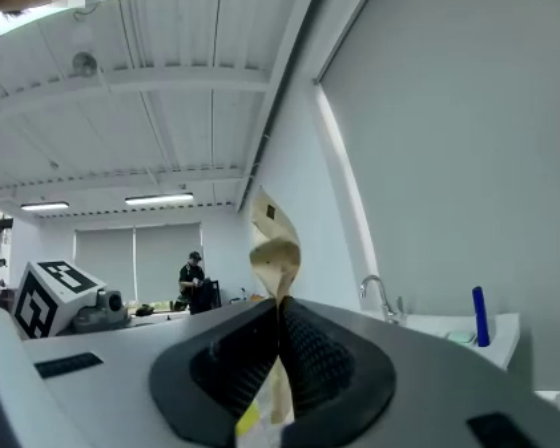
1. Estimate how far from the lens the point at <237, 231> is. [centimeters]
425.5 centimeters.
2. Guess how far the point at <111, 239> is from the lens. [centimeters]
351.1 centimeters.
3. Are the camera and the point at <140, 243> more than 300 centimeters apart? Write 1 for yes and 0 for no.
1
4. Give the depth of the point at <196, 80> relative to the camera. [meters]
1.242 meters.
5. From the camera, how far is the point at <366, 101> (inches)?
36.7 inches.
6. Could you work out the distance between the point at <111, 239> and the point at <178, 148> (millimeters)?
2913 millimeters.
